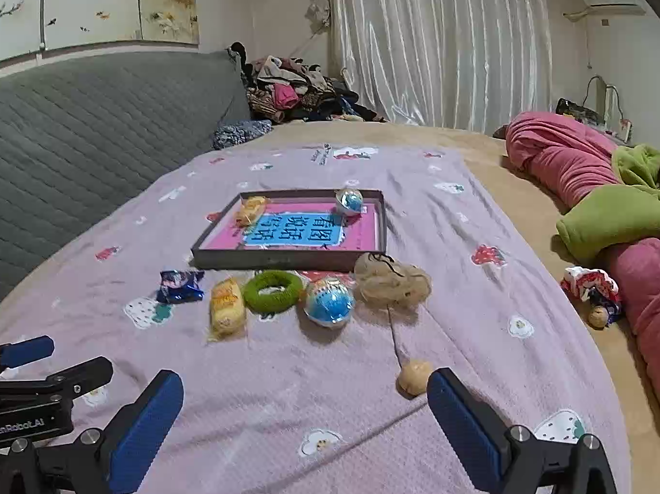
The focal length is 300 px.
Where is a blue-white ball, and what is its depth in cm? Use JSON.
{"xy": [329, 304], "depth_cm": 29.2}
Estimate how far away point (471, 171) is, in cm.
73.4
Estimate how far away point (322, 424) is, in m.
0.231
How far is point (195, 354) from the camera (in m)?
0.309
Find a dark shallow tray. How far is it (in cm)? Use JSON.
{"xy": [281, 258], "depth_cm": 42.8}
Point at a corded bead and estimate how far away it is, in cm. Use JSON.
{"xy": [414, 377], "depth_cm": 24.4}
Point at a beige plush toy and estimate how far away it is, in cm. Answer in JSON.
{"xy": [392, 280], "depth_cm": 30.2}
